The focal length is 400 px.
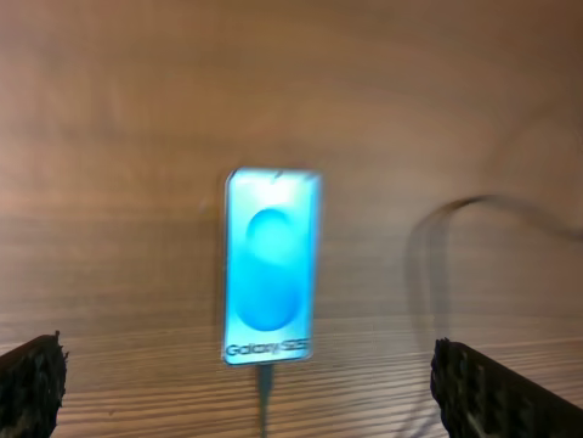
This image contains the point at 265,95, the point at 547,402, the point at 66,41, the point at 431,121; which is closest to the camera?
the point at 547,402

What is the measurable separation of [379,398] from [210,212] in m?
0.226

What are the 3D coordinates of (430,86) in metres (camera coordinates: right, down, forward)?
(0.115, -0.110, 0.339)

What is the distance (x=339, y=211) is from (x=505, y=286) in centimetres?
20.1

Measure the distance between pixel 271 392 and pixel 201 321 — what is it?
0.085 m

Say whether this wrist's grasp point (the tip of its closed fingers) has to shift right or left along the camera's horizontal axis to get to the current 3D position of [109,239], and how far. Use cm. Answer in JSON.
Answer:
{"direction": "left", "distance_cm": 11.2}

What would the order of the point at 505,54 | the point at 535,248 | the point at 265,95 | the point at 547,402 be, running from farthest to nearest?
1. the point at 535,248
2. the point at 505,54
3. the point at 265,95
4. the point at 547,402

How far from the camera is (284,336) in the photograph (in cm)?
30.2

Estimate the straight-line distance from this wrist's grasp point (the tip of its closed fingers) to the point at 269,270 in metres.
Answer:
0.197

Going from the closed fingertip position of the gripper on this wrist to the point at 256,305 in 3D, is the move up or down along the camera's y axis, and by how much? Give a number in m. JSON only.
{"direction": "down", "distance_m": 0.031}

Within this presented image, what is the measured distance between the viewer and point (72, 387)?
253 millimetres

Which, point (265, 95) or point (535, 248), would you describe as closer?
point (265, 95)

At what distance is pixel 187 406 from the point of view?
0.941 ft

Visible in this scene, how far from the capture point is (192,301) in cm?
27.9

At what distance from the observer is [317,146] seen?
30.5cm

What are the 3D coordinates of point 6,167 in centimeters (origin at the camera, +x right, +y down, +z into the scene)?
(-17.5, -3.2, 22.5)

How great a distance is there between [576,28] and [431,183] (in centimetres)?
21.6

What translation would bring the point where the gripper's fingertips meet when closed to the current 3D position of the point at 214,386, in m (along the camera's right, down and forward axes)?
(-0.049, 0.093, 0.199)

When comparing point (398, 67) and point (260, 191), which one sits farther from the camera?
point (398, 67)

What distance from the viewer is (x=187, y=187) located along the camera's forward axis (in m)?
0.270

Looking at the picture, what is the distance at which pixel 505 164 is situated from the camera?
382mm

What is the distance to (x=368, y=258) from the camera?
1.096 ft

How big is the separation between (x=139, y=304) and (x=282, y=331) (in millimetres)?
108

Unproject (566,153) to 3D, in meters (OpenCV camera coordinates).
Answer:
(0.270, -0.064, 0.411)

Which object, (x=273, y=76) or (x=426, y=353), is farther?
(x=426, y=353)

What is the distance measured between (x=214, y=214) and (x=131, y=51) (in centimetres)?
12.1

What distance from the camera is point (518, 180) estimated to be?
1.279ft
